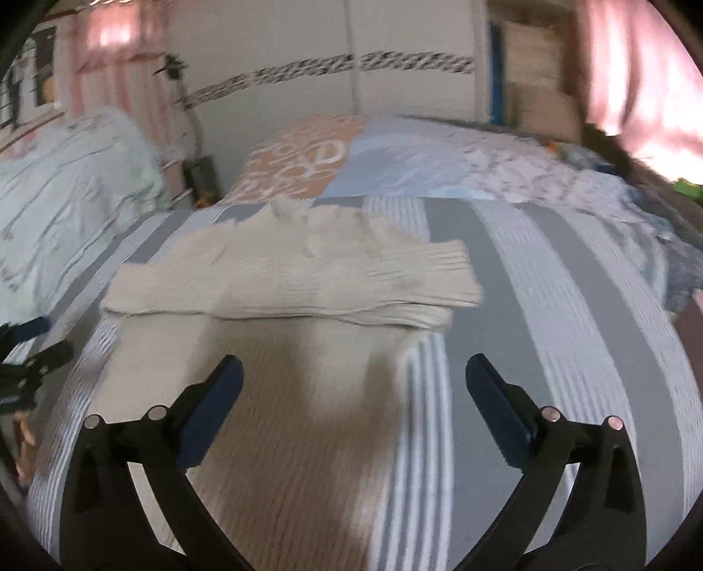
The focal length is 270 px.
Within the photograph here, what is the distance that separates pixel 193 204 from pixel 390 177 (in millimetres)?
2141

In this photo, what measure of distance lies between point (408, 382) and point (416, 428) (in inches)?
1.48

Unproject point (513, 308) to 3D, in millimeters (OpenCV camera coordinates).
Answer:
(158, 26, 231)

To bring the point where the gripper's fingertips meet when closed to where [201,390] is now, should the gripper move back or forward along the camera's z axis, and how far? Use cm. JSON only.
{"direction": "back", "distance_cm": 5.6}

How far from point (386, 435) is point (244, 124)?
2720mm

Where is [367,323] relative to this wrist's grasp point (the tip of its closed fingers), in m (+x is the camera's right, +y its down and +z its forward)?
(0.012, -0.001, 0.098)

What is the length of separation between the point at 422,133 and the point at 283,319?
1399mm

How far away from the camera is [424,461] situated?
0.142 m

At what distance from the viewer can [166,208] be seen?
163.5 cm

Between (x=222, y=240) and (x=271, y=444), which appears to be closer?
(x=271, y=444)

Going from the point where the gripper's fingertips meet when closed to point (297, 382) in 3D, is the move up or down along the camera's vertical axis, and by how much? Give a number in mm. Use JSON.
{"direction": "down", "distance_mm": 39}

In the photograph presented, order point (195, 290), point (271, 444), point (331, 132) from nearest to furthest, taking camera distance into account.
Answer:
1. point (271, 444)
2. point (195, 290)
3. point (331, 132)

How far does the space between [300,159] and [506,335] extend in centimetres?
119.6

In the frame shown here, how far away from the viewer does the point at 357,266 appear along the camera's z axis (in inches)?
9.61

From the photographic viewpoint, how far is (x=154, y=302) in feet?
0.812

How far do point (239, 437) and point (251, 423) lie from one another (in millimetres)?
14

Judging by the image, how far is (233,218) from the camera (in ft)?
1.416

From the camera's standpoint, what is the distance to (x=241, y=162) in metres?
2.361

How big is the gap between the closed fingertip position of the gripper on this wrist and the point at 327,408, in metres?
0.071

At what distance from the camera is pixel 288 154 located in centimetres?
120.5

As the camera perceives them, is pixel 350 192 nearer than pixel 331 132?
Yes

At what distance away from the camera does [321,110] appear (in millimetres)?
1977

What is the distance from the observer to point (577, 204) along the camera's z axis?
2.359 ft

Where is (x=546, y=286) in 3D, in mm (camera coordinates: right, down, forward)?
(216, 6, 245)

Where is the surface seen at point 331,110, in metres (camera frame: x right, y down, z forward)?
(-0.175, -1.445, 1.970)

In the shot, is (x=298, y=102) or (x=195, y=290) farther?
(x=298, y=102)

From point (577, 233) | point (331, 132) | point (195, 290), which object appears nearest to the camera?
point (195, 290)
